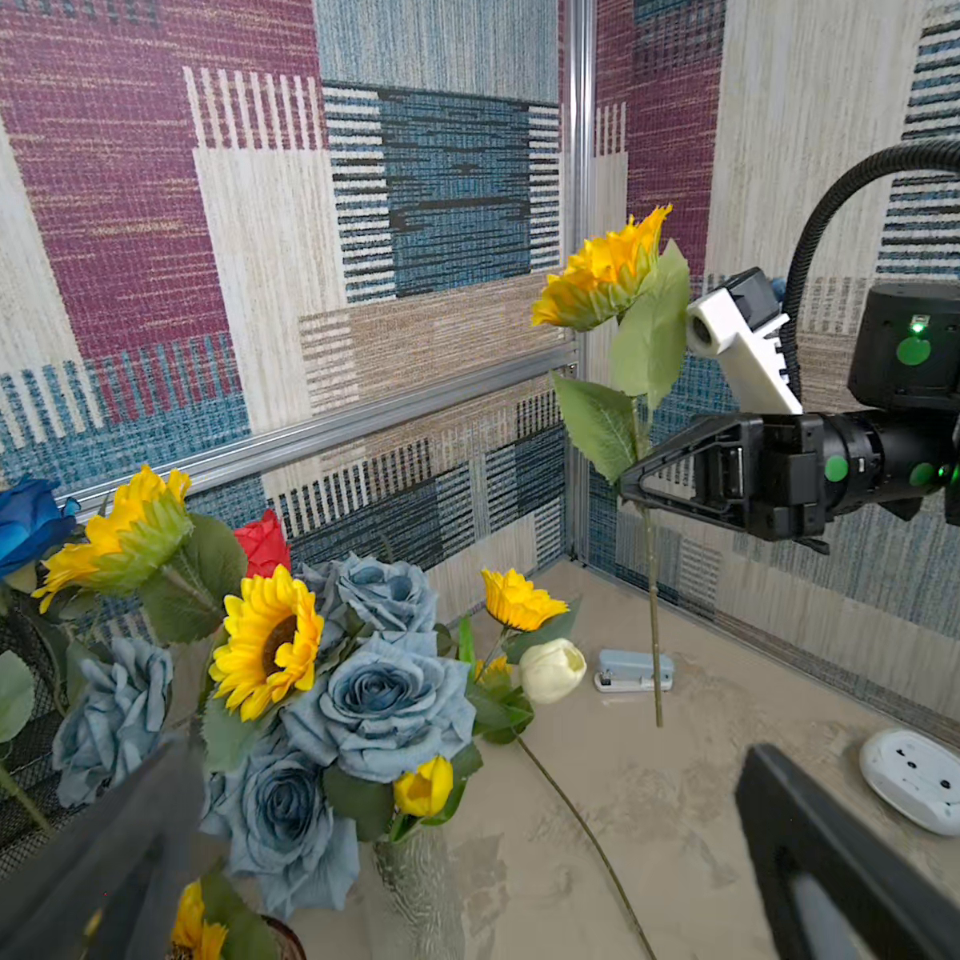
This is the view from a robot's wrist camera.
jaw tip to the small sunflower near <273, 625> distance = 25.0 centimetres
fingertips to the yellow tulip bud near <422, 791> = 20.9 centimetres
the close sunflower near <593, 291> lateral displacement from the fingertips = 6.0 centimetres to the right
the close sunflower near <593, 291> along-axis distance ahead of gripper = 24.5 centimetres
EE-frame vertical error the close sunflower near <593, 291> = 3.5 centimetres up
